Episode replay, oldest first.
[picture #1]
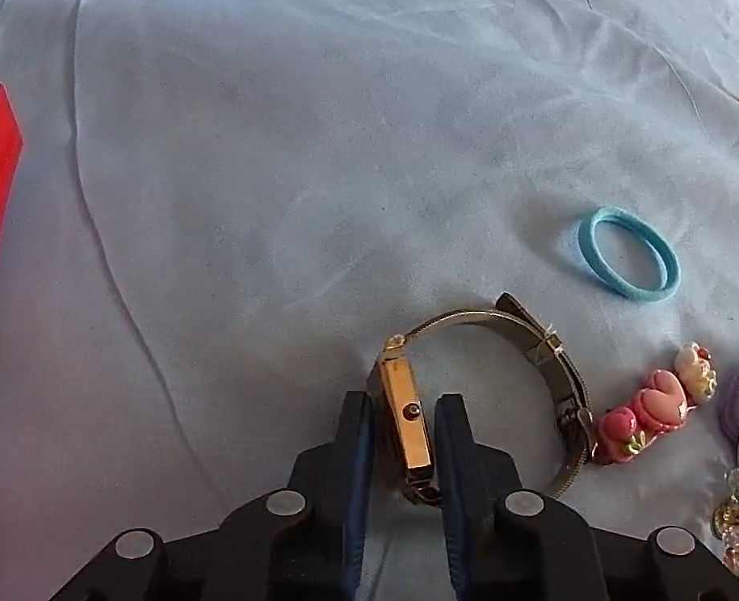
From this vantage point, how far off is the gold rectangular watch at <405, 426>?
4.2 inches.

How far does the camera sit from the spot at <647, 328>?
5.7 inches.

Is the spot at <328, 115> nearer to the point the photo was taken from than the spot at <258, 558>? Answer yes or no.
No.

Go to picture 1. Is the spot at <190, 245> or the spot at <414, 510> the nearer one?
The spot at <414, 510>.

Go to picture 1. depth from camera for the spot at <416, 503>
4.5 inches.

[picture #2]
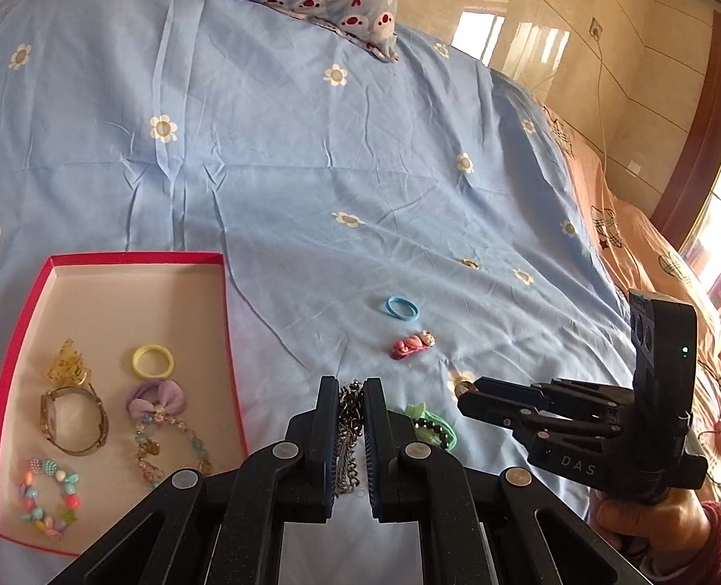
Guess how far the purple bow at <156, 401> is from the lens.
8.1 inches.

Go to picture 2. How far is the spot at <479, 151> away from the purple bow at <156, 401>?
30.1 inches.

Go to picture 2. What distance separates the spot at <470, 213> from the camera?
25.7 inches.

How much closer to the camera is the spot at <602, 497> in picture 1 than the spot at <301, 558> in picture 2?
1.6 inches.

